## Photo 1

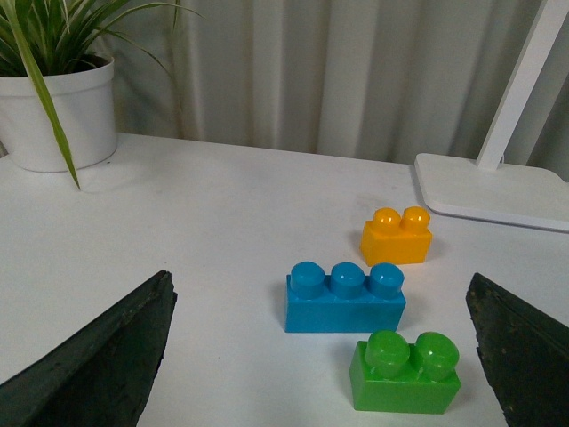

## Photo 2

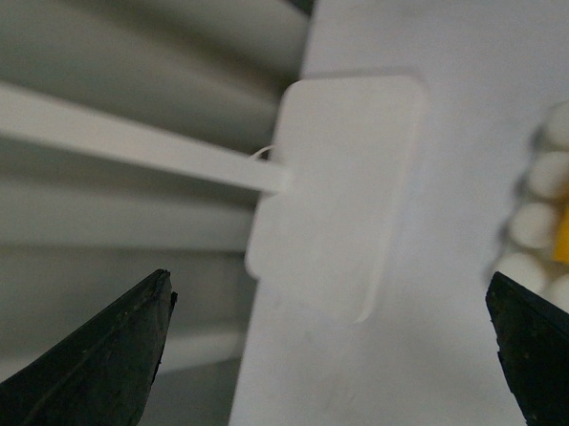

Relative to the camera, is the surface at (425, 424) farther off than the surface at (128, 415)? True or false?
true
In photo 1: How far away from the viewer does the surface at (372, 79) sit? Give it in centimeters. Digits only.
58.6
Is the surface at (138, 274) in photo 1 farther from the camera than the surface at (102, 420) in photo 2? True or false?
true
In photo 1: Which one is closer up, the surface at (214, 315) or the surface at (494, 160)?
surface at (214, 315)
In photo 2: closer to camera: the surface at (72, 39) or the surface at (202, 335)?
surface at (72, 39)
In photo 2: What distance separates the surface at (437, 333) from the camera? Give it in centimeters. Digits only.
28.6
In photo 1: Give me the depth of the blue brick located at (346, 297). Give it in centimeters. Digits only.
28.0
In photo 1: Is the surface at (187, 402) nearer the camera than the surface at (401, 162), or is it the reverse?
surface at (187, 402)
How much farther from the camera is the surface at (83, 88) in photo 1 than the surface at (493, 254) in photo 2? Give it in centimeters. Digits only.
18.6
